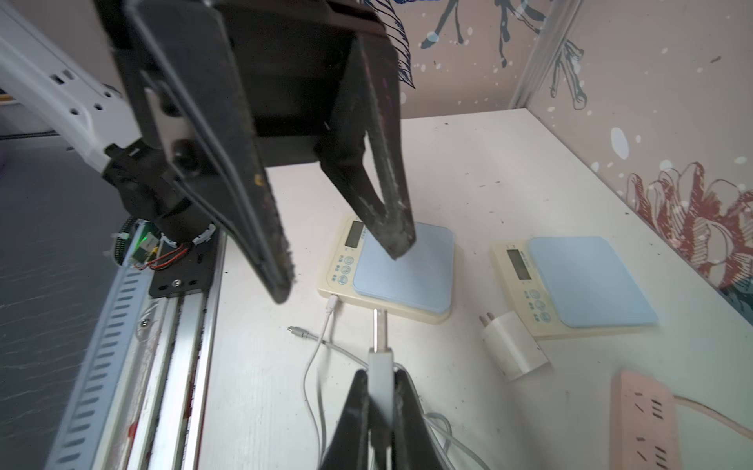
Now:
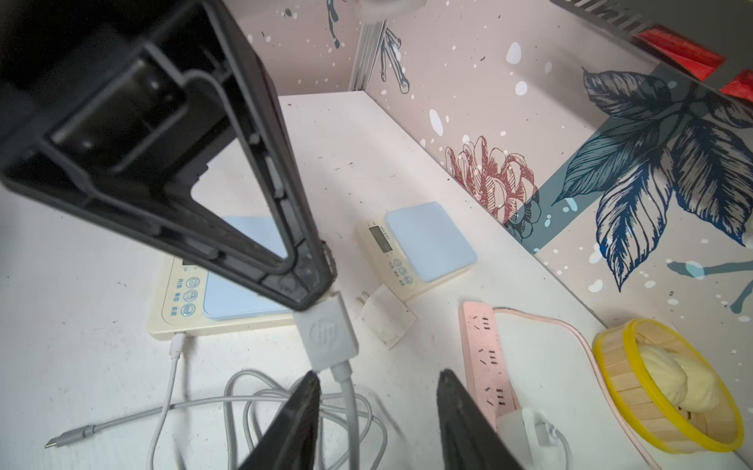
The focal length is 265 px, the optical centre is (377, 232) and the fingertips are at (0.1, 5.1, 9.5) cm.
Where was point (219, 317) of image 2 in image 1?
[362, 292]
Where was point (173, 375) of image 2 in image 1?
[325, 323]
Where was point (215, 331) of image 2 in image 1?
[357, 302]
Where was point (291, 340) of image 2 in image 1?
[410, 333]
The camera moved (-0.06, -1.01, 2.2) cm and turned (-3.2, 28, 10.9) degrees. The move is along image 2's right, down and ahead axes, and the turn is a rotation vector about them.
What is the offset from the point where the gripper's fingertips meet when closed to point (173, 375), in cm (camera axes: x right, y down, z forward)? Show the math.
In image 1: (325, 323)
Lens distortion: small, but non-square pixels can throw off triangulation
Estimated depth ≈ 24.1 cm
Right of the camera ≈ -18.8 cm
Down from the camera ≈ 12.2 cm
From the fingertips = (right, down, depth) - fingertips = (-18.8, 12.2, 24.1) - (0.1, 5.1, 9.5) = (-18.9, 7.1, 14.6) cm
Between the fingers? no
